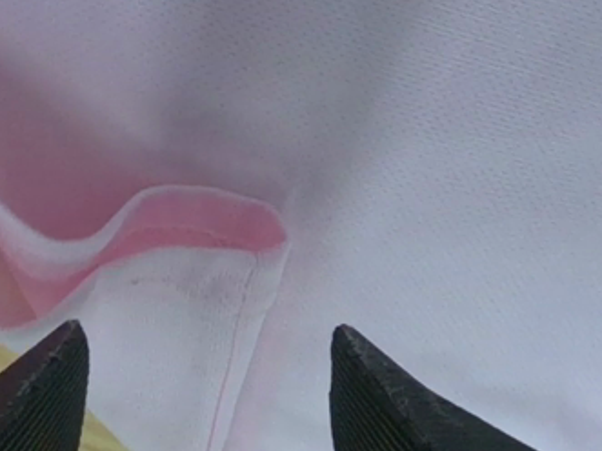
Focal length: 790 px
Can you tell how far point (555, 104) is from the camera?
Measured from the camera, point (555, 104) is 16.1 cm away.
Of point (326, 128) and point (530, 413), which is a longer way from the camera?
Of the pair point (326, 128) and point (530, 413), the one farther out is point (530, 413).
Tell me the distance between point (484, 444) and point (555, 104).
Straight-line distance, point (484, 444) to point (555, 104): 9.0 cm.
